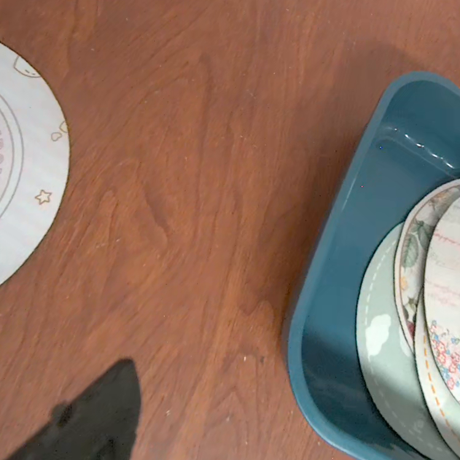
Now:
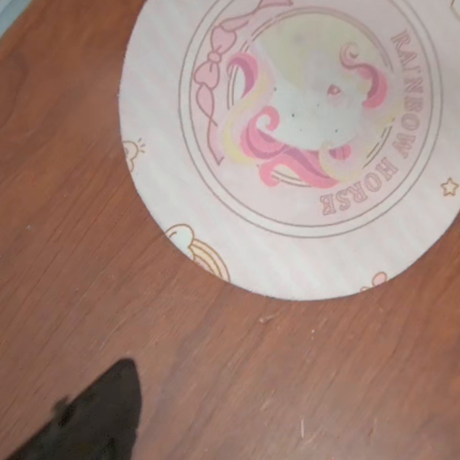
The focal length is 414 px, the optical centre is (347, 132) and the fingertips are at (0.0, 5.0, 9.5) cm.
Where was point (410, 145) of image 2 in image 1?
out of view
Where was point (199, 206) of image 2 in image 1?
out of view
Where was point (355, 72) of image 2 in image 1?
out of view
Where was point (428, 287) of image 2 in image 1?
[44, 279]
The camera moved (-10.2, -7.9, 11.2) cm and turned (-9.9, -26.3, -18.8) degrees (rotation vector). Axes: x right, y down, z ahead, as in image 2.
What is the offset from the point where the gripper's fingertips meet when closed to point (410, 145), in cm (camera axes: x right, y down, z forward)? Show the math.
Match in image 1: out of view, so can't triangulate
Depth by eye ≈ 20.4 cm
Right of the camera = (x − centre x) × depth / focal length = (410 − 347) × 20.4 / 414 = 3.1 cm
Down from the camera = (y − centre y) × depth / focal length = (145 − 132) × 20.4 / 414 = 0.6 cm
From the fingertips = (right, down, depth) − fingertips = (3.1, 0.6, 20.4) − (0.0, 5.0, 9.5) = (3.1, -4.4, 10.9) cm
Would the fingertips close on that exact spot? no
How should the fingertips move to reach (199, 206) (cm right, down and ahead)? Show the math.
Match in image 1: out of view, so can't triangulate
Depth by eye ≈ 19.6 cm
Right of the camera ≈ -7.0 cm
Down from the camera ≈ 3.2 cm
From the fingertips = (right, down, depth) − fingertips = (-7.0, 3.2, 19.6) − (0.0, 5.0, 9.5) = (-7.0, -1.8, 10.1) cm
Would the fingertips close on that exact spot? no
